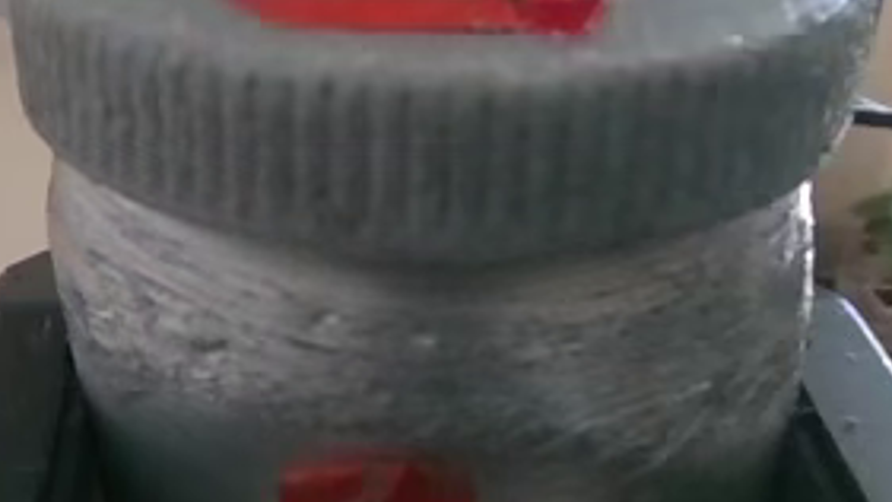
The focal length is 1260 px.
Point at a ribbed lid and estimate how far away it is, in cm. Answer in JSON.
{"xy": [398, 147], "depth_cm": 5.3}
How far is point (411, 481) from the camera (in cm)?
6.0
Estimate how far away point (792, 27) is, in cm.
5.7
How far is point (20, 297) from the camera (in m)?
0.080
